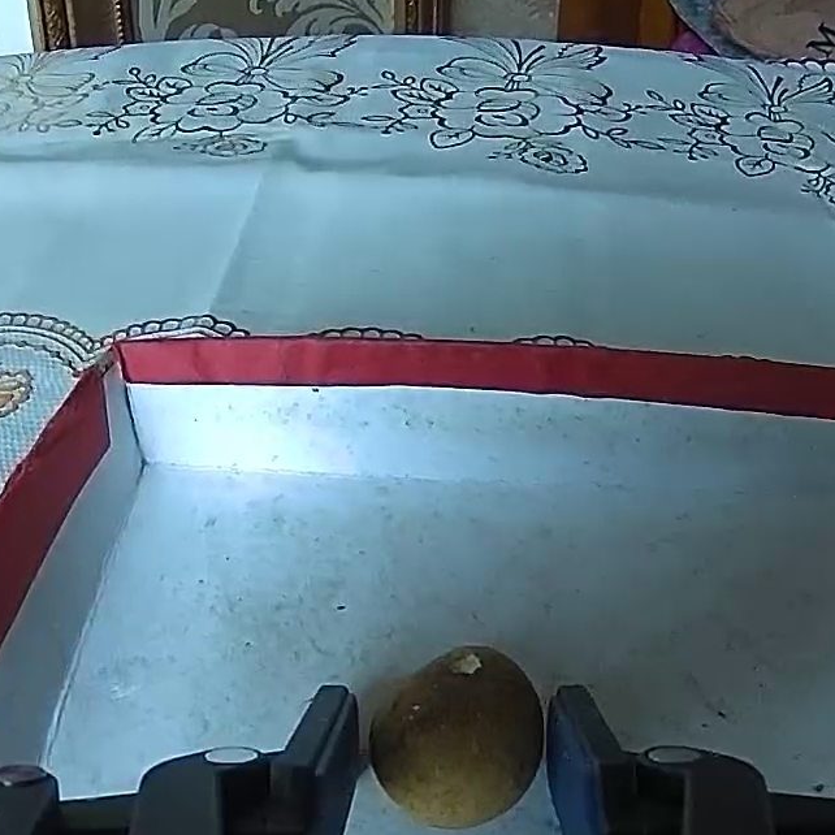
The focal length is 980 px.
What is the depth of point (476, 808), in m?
0.15
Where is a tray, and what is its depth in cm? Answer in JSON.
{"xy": [593, 377], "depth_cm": 20.5}
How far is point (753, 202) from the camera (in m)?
0.34
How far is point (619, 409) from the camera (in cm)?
20.8
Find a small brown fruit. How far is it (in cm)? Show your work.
Pixel: (455, 736)
Edges: (382, 787), (539, 695)
Apparent span = √((539 - 382)² + (787 - 695)²) = 182 px
Physical span ≈ 2.9 cm
Depth = focal length · physical span / apparent span = 980 · 2.9 / 182 = 15.6 cm
